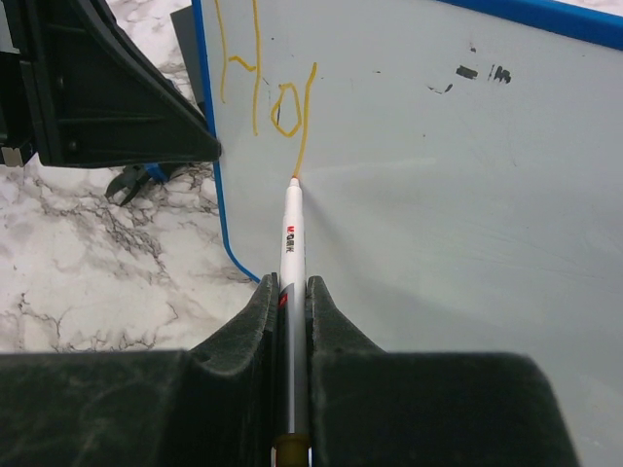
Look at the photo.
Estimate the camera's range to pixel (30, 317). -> Roughly 33.0 cm from the viewpoint.
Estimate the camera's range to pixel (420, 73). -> Roughly 12.7 cm from the viewpoint.
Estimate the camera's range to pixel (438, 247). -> Roughly 16.0 cm from the viewpoint.
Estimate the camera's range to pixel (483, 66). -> Roughly 11.3 cm from the viewpoint.
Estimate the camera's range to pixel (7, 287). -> Roughly 34.8 cm from the viewpoint.
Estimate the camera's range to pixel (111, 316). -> Roughly 31.7 cm from the viewpoint.
